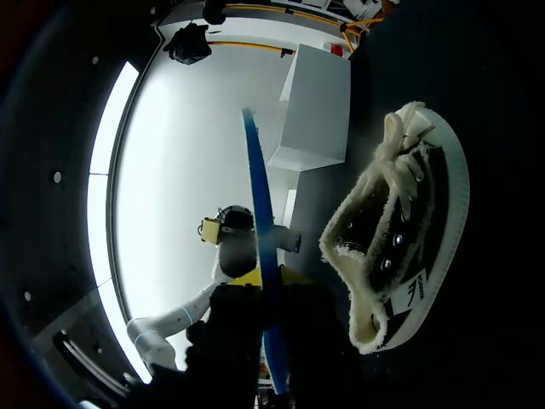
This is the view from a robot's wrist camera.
The white shoebox at (319, 111) and point (195, 141) are 146 cm apart.
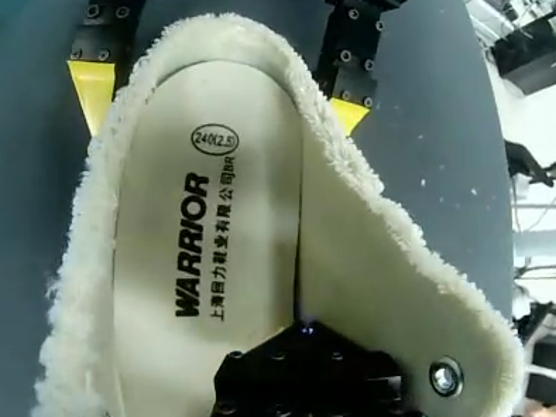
The white insole at (206, 256) and point (479, 287) are 19 cm apart.
